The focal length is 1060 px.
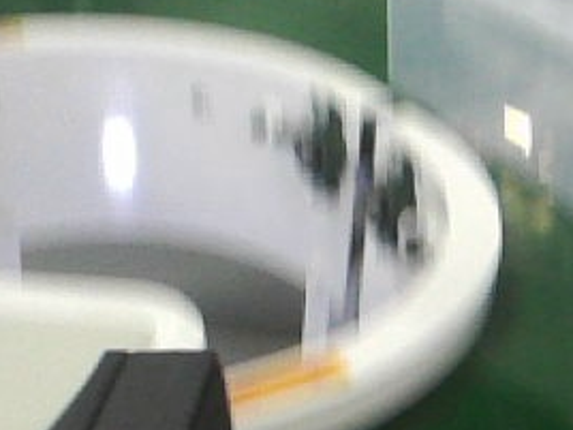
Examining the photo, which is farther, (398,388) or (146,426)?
(398,388)

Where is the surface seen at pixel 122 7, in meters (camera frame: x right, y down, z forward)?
(-0.211, -0.271, 1.413)

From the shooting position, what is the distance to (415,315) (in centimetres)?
64.3

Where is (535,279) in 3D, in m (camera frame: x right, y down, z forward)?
(0.179, 0.047, 0.752)

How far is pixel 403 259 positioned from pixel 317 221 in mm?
179

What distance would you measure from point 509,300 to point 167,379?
0.652 m

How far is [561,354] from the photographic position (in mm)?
673

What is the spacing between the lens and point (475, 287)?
0.653 m

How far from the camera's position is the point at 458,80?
1.006m

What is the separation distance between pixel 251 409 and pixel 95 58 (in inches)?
23.62

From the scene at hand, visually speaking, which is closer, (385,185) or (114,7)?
(385,185)

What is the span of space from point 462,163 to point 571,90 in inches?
6.46

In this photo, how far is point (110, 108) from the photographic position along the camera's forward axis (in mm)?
1114

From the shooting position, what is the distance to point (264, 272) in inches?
43.32

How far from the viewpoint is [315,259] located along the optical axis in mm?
1059

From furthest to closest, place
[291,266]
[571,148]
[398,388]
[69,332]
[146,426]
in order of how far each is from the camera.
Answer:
[291,266]
[571,148]
[398,388]
[69,332]
[146,426]

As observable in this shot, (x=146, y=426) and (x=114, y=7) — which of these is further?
(x=114, y=7)

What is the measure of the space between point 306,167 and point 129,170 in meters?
0.196

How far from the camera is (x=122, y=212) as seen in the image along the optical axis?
114.3 cm

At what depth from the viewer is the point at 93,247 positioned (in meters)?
1.128

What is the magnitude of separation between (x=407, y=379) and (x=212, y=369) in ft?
1.705

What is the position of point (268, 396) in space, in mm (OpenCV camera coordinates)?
(-9, 98, 590)

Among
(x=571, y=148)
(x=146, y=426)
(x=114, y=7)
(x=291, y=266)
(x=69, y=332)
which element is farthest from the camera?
(x=114, y=7)
